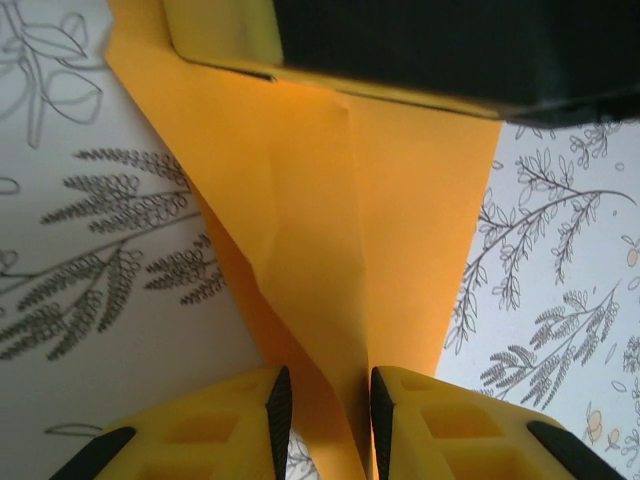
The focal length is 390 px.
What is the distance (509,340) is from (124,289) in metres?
0.124

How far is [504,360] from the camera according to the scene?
13.6 centimetres

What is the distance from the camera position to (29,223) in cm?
7.1

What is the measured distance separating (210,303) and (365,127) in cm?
5.8

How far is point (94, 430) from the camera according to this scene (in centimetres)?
7.8

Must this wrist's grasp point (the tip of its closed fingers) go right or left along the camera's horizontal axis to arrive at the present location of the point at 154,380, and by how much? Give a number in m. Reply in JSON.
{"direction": "left", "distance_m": 0.038}

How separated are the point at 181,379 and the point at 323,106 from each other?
7.1 centimetres

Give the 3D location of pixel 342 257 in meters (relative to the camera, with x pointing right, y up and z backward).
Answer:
(0.005, -0.004, -0.098)

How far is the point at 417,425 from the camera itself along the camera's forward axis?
6.4cm

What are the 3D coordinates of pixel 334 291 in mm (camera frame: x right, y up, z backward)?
(3, -13, -97)

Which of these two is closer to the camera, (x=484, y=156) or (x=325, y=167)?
(x=325, y=167)

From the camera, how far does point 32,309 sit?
0.072 m

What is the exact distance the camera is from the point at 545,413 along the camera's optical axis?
0.491 feet

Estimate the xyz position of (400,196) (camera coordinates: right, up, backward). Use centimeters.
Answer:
(2.1, 1.2, -10.7)

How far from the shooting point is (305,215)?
0.094 metres

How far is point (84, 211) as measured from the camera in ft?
0.246

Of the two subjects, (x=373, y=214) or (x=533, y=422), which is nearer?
(x=533, y=422)

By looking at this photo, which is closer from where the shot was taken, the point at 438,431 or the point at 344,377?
the point at 438,431

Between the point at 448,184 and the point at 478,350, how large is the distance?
0.187 feet

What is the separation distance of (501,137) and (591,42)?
0.090 m

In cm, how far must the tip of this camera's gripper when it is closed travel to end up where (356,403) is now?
1.0

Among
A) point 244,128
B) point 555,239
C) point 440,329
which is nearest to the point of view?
point 244,128

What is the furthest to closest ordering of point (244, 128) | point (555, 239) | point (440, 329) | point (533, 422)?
1. point (555, 239)
2. point (440, 329)
3. point (244, 128)
4. point (533, 422)

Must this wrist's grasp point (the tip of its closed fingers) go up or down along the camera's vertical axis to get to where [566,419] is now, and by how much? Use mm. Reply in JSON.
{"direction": "down", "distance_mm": 38}

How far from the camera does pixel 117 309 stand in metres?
0.079

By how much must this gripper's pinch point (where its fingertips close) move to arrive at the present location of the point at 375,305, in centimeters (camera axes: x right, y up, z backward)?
(1.2, 1.7, -1.2)

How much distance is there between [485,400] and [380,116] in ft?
0.233
